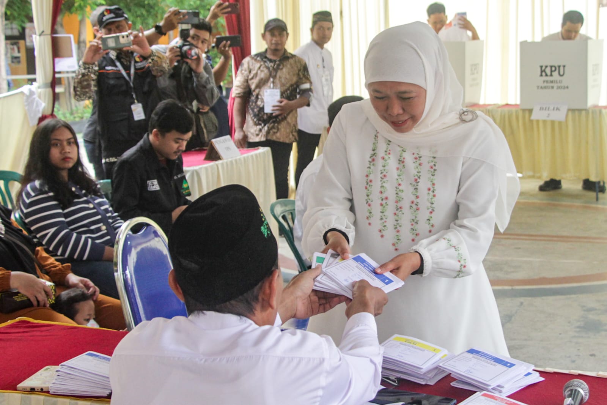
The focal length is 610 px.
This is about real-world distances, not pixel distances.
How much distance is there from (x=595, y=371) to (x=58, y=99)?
1517 cm

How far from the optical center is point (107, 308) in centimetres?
284

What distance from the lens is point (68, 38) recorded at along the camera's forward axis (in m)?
7.39

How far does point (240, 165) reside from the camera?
4516 millimetres

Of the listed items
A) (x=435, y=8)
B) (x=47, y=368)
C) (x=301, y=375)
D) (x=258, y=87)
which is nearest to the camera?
(x=301, y=375)

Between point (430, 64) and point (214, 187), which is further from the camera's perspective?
point (214, 187)

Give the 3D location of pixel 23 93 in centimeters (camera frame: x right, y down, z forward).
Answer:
(-228, -88, 498)

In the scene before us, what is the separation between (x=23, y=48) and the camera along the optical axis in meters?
14.8

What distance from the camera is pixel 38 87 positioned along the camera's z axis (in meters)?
5.14

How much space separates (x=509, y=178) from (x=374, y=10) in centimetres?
662

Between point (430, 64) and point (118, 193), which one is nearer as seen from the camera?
point (430, 64)

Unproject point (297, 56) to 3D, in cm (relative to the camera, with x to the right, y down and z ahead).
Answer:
(-6, -137, 573)

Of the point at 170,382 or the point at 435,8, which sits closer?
the point at 170,382

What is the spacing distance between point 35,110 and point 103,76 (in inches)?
52.2

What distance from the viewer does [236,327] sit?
1067mm

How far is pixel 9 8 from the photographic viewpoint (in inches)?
561

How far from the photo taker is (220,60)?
5.40 meters

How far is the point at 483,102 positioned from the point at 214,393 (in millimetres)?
7988

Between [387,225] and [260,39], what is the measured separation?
588cm

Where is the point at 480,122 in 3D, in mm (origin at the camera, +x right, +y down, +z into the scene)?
(507, -231, 1756)

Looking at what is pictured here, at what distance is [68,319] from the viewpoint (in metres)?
2.58

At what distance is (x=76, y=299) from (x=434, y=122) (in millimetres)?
1777

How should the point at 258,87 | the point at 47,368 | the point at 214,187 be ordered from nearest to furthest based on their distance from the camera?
the point at 47,368 < the point at 214,187 < the point at 258,87
